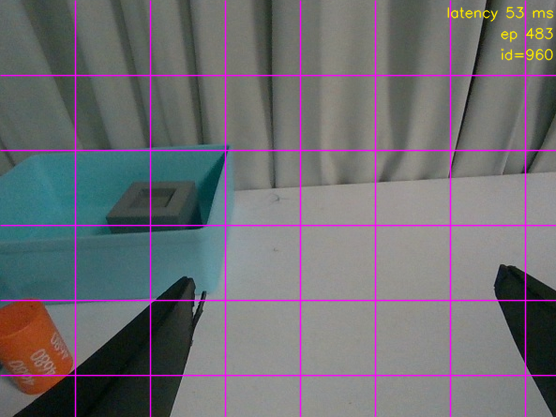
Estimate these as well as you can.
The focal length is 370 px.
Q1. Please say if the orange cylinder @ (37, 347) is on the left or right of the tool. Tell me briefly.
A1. Left!

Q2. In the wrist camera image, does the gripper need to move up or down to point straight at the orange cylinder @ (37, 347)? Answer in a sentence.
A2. Move the hand down.

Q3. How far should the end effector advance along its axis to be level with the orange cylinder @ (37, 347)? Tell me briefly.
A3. The orange cylinder @ (37, 347): 0.142 metres.

